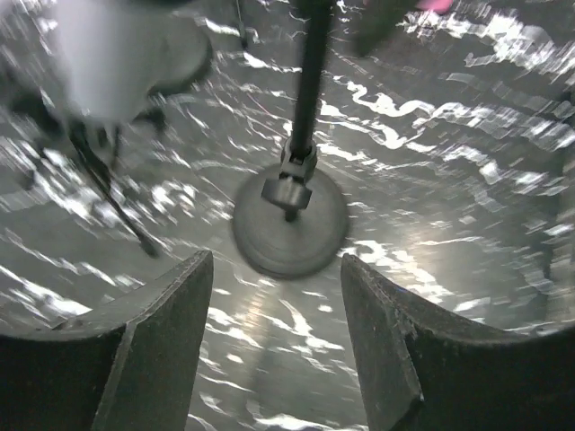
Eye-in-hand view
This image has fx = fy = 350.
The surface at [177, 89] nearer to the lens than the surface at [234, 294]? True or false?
False
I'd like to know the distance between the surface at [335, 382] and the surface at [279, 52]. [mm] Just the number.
359
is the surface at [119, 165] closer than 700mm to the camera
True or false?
True
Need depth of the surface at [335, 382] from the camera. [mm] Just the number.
297
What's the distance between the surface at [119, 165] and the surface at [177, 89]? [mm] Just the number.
107
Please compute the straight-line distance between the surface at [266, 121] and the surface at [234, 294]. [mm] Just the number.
187
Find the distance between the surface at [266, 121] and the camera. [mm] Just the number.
384
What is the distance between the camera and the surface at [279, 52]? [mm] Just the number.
414
